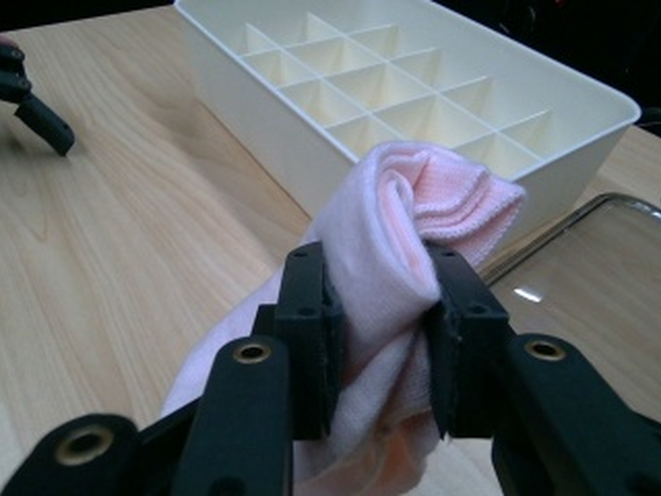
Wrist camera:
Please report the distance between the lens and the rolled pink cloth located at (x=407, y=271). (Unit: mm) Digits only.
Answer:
84
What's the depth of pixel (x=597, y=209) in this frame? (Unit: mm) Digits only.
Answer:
324
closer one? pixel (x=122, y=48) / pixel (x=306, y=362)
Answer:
pixel (x=306, y=362)
